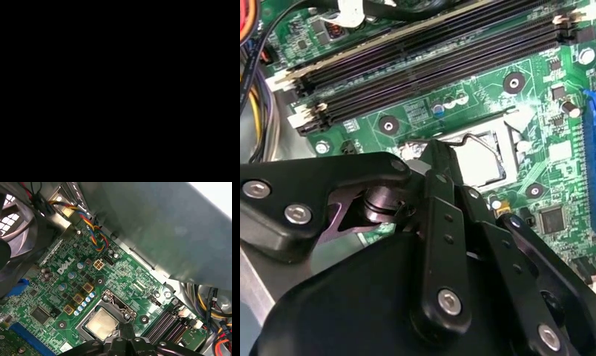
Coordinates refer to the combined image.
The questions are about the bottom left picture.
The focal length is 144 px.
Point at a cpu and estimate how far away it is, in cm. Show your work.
Location: (102, 324)
Opposite edges: (93, 316), (111, 332)
Size in the image = √((111 − 93)² + (332 − 316)²) = 24 px
Actual size ≈ 3.0 cm
Depth = focal length × actual size / size in the image = 144 × 3.0 / 24 = 18.0 cm
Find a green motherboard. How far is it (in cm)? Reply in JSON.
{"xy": [54, 302], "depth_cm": 18.5}
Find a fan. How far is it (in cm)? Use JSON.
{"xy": [21, 222], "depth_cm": 13.0}
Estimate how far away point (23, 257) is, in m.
0.128
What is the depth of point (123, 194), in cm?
8.0
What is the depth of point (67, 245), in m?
0.185
